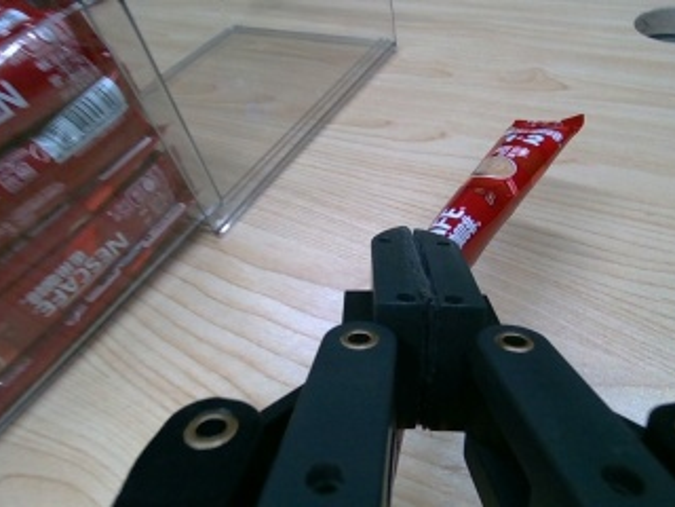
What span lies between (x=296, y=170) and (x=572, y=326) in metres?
0.151

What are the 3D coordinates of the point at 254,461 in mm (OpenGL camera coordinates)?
(-10, -25, -56)

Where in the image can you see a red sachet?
[505, 178]

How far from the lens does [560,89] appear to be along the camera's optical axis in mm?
244

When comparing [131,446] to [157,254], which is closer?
[131,446]

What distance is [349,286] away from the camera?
18.4 centimetres

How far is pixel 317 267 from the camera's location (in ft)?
0.637

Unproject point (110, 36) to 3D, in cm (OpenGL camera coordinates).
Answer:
(-7.1, 6.8, -14.9)

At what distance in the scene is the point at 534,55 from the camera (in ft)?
0.889

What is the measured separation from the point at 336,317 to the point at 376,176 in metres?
0.082

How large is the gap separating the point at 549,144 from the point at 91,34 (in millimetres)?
165

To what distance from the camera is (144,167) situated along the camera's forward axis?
0.185 m

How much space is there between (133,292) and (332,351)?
0.156 m

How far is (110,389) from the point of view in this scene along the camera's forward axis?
175 mm

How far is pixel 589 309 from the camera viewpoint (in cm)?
15.5

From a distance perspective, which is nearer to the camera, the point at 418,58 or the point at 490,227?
the point at 490,227

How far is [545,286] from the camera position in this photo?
0.165m

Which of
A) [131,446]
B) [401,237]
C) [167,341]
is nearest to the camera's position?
[401,237]
